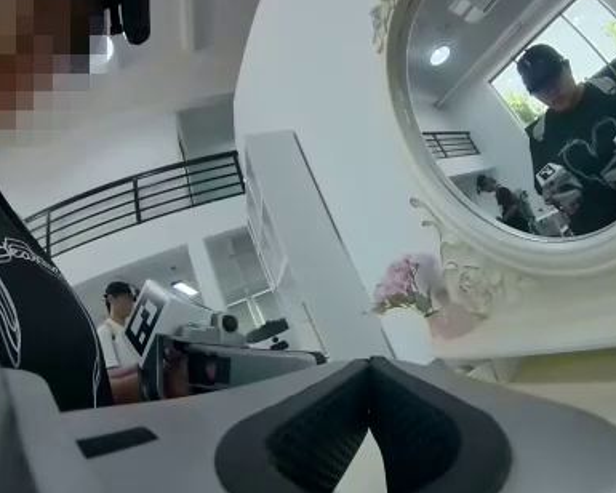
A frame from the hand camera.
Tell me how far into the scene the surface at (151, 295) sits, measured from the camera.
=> 21cm.
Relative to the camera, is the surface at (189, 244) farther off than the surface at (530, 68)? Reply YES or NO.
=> YES.
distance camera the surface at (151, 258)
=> 301cm.
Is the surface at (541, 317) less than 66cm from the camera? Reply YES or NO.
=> YES.
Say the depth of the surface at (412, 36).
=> 40cm.
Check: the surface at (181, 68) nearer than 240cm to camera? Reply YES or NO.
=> NO.
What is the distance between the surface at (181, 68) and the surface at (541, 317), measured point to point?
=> 548cm.
